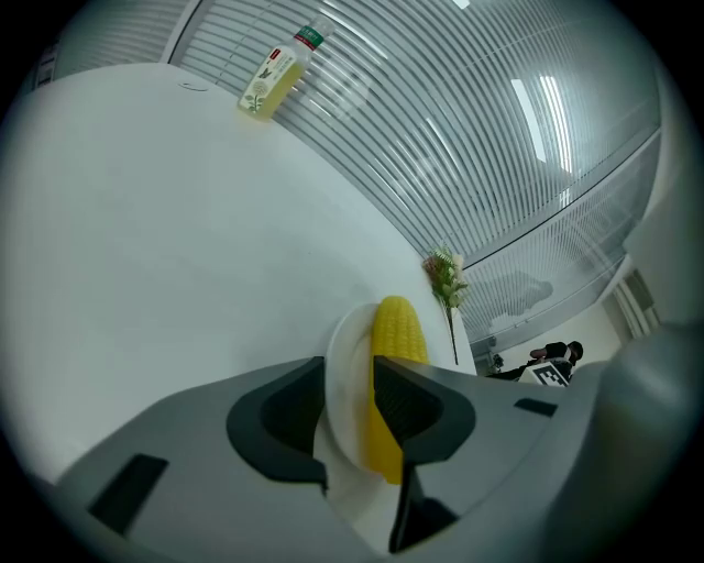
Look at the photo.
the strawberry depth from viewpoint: Not found.
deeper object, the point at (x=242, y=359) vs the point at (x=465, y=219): The point at (x=465, y=219).
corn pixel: (x=395, y=329)
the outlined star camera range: Outlined star not visible.
